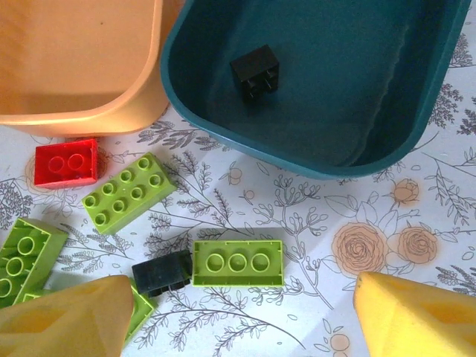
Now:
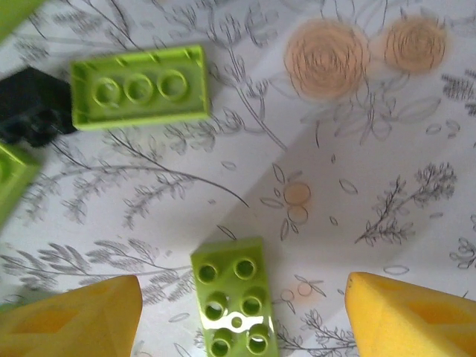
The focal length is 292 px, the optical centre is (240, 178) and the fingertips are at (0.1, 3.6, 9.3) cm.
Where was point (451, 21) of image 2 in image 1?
[439, 232]
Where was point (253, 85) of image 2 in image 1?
[311, 261]
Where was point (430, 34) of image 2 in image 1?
[426, 238]
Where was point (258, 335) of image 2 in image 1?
out of view
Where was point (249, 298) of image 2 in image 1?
out of view
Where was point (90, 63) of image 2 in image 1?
[206, 242]
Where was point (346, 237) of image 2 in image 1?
out of view
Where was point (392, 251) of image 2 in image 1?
out of view
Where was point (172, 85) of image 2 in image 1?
[259, 262]
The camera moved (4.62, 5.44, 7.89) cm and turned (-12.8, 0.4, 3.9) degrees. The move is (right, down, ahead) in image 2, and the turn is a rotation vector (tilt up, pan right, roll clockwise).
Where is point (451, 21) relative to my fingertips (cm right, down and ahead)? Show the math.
Match in image 1: (439, 232)
Lens distortion: small
With the camera's turn undone = (439, 232) rotated by (12.8, -0.4, -3.9) degrees = (435, 153)
Shift in y = 153 - 21 = 132 px
Pixels from centre = 153 - 178 = -25 px
Depth = (focal length * move down - pixels from centre * move ahead) / shift = (292 * 5.44 - (-25) * 7.89) / 132 = (1588.48 - (-197.25)) / 132 = 1785.73 / 132 = 13.5 cm
Right of the camera ~ 9.9 cm
Down from the camera ~ -7.3 cm
From the fingertips = (right, down, depth) - fingertips = (9.9, -7.3, 13.5) - (0.1, 3.6, 9.3) = (9.8, -10.9, 4.2) cm
Between the fingers? no
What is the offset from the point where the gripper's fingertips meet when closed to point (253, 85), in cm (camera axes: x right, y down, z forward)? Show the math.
Match in image 1: (311, 261)
Lens distortion: small
With the camera's turn undone = (311, 261) rotated by (12.8, -0.4, -3.9) degrees = (309, 189)
Shift in y = 189 - 85 = 104 px
Pixels from centre = 189 - 178 = 11 px
Depth = (focal length * move down - pixels from centre * move ahead) / shift = (292 * 5.44 - 11 * 7.89) / 104 = (1588.48 - 86.79) / 104 = 1501.69 / 104 = 14.4 cm
Right of the camera = (x - centre x) * depth / focal length = (253 - 240) * 14.4 / 292 = 0.6 cm
Down from the camera = (y - centre y) * depth / focal length = (85 - 178) * 14.4 / 292 = -4.6 cm
From the fingertips = (right, down, depth) - fingertips = (0.6, -4.6, 14.4) - (0.1, 3.6, 9.3) = (0.5, -8.2, 5.1) cm
Between the fingers? no
